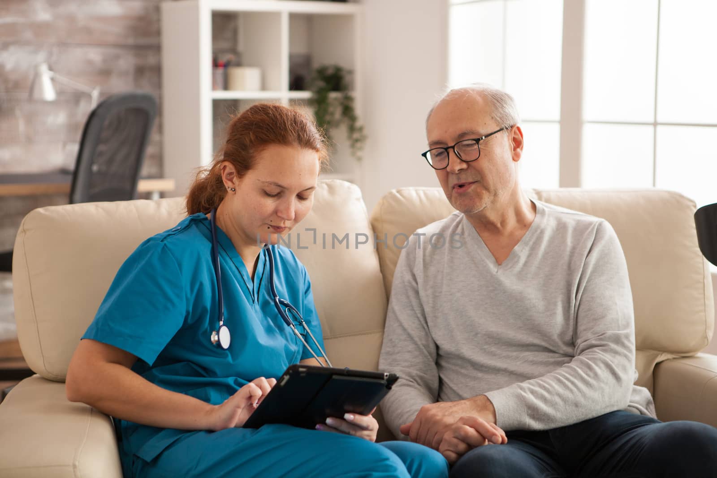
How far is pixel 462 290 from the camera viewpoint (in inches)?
67.1

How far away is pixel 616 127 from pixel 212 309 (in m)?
1.98

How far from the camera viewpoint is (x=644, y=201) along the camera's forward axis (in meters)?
1.97

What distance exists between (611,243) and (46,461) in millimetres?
1176

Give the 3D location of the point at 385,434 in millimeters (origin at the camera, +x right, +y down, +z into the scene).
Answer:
(61, 440, 1768)

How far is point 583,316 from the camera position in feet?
5.34

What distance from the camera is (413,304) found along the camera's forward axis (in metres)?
1.74

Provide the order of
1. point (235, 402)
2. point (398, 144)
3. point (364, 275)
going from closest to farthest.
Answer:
point (235, 402) < point (364, 275) < point (398, 144)

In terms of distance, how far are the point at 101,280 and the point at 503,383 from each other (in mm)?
851

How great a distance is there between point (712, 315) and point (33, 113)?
3177 millimetres

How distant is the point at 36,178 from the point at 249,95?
3.59ft

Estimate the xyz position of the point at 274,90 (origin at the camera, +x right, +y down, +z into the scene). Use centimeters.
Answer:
(-44, -77, 408)

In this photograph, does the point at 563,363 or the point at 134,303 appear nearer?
the point at 134,303

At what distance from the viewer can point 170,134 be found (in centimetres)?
405

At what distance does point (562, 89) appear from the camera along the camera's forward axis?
3057 mm

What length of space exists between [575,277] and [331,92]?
8.87ft

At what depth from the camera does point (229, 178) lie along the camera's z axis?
147cm

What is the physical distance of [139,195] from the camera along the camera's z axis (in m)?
3.83

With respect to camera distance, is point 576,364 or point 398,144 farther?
point 398,144

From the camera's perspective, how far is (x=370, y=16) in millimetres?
4117

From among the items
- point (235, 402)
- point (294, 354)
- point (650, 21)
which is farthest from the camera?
point (650, 21)

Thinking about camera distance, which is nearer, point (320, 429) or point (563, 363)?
point (320, 429)

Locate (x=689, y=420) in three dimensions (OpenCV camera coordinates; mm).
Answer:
(683, 375, 1620)
